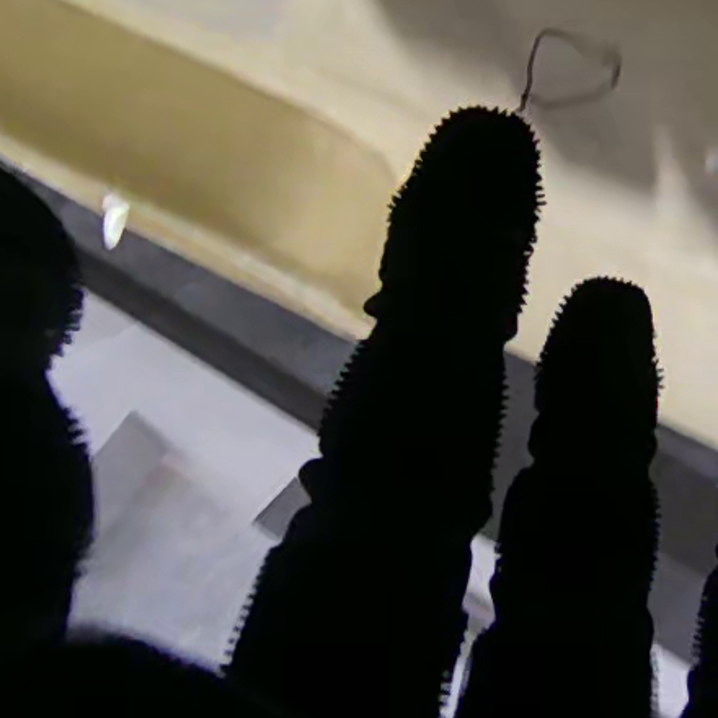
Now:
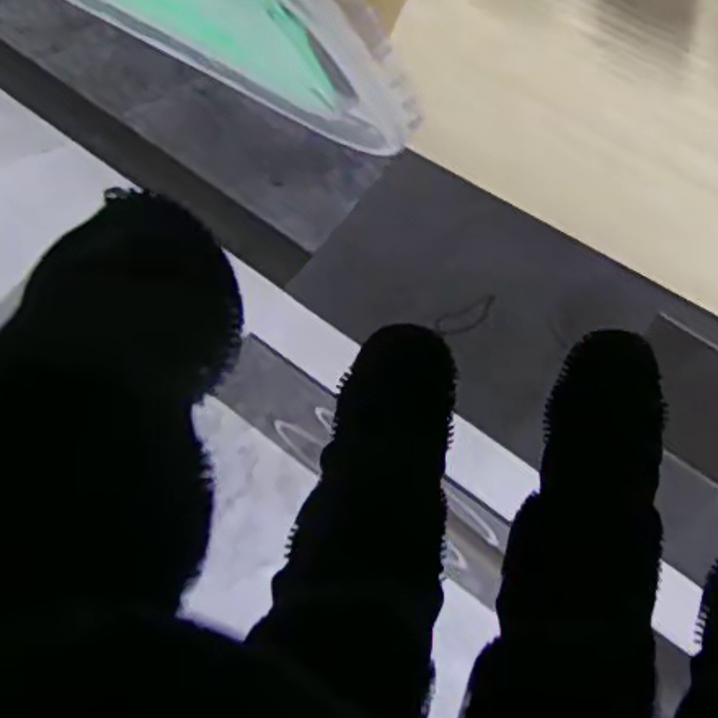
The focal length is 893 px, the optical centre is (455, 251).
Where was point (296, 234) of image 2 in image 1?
[311, 385]
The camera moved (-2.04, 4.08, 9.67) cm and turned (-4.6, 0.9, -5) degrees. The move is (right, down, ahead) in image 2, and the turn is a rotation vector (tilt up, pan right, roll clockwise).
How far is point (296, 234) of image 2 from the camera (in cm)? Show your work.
In image 1: (311, 385)
Lens distortion: small
Without the rotation = (311, 385) rotated by (4.6, -0.9, 5) degrees = (290, 299)
Parallax in y = 299 − 234 = 65 px
Pixels from centre = 299 − 251 = 48 px
Depth = (focal length × move down − pixels from centre × move ahead) ÷ parallax = (893 × 4.08 − 48 × 9.67) ÷ 65 = (3643.44 − 464.16) ÷ 65 = 3179.28 ÷ 65 = 48.9 cm
